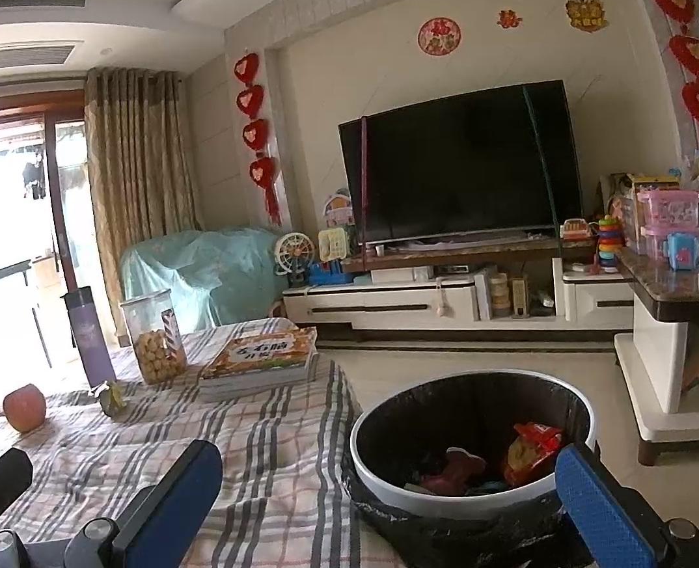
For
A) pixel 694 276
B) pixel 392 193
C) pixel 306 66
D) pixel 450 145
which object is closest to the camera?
pixel 694 276

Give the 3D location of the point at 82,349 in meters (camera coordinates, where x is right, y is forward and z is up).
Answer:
(-0.514, 0.640, -0.109)

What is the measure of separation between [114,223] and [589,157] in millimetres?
2867

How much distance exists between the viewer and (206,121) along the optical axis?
285.7cm

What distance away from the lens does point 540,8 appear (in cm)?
156.3

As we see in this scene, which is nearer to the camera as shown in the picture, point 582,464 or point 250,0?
point 582,464

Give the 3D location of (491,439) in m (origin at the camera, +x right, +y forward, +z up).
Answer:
(0.144, 0.372, -0.158)

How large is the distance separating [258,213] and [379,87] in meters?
1.153

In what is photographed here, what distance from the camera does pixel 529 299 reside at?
5.711 ft

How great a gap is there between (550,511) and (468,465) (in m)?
0.114

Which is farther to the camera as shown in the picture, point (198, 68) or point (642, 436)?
point (198, 68)

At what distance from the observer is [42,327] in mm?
2908

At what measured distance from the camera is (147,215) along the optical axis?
2653mm

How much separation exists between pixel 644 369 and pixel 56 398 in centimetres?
156.3

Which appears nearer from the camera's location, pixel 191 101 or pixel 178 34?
pixel 178 34

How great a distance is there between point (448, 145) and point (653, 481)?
5.365ft

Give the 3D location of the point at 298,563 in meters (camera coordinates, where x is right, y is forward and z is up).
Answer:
(-0.037, 0.213, -0.178)

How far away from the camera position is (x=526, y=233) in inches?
69.28

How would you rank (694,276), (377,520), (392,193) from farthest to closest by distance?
(392,193) > (694,276) > (377,520)

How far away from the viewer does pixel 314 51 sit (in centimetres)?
230.7

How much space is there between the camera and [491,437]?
372 mm

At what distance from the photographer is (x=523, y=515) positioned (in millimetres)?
189

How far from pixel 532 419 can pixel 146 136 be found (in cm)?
307.8
